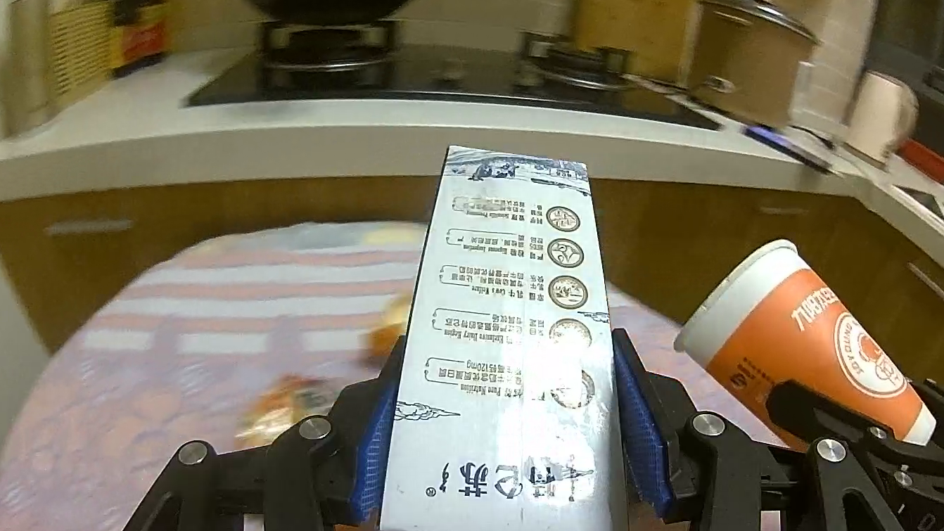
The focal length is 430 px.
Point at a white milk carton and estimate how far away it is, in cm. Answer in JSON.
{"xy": [504, 445], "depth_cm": 8.7}
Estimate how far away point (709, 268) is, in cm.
65.0
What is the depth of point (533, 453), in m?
0.09
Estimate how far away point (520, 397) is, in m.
0.10
